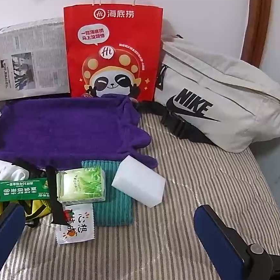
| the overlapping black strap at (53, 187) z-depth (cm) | 30.9 |
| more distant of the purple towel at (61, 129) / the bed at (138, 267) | purple towel |
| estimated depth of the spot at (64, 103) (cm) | 49.0 |
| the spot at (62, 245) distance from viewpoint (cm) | 25.2 |
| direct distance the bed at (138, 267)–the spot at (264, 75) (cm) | 45.1 |
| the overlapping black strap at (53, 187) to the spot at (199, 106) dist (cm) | 35.1 |
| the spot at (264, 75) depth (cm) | 36.9 |
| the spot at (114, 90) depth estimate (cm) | 50.4 |
